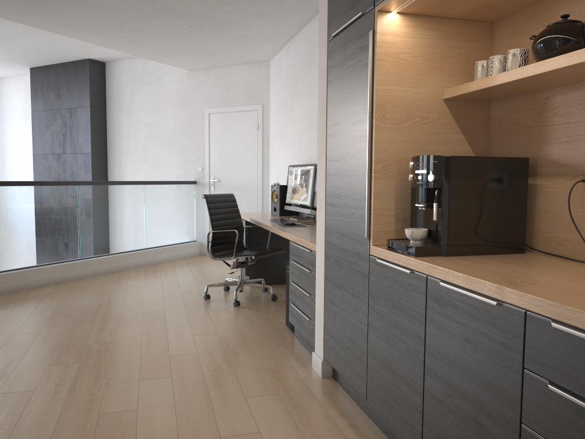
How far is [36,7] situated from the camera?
468 cm

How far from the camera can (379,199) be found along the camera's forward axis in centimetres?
227

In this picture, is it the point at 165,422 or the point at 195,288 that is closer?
the point at 165,422

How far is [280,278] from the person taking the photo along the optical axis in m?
5.48

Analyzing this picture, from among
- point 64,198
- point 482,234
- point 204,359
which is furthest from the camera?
point 64,198

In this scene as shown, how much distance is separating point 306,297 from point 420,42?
1.70 m

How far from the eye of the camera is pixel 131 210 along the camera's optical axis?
6431 mm

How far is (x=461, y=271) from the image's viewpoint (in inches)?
65.2

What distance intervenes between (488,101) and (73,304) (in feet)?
12.6

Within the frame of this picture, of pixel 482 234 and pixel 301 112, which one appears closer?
pixel 482 234

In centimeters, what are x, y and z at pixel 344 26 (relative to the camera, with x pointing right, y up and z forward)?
(26, 96, 251)

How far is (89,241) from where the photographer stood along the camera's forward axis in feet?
19.4

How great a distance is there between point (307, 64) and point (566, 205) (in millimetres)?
3628

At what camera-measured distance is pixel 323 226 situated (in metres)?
2.91

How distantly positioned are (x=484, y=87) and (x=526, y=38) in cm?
35

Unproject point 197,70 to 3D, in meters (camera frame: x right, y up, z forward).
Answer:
(-1.37, 2.15, 7.32)

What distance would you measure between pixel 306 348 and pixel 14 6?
4050 millimetres

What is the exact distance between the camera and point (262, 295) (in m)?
4.99

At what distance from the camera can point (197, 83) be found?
7.34 m

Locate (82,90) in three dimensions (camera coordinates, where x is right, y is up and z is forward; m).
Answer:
(-3.35, 2.06, 8.08)

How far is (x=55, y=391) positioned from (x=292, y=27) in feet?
13.2

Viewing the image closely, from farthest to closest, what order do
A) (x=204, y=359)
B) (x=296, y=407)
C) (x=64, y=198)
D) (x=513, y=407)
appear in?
(x=64, y=198)
(x=204, y=359)
(x=296, y=407)
(x=513, y=407)
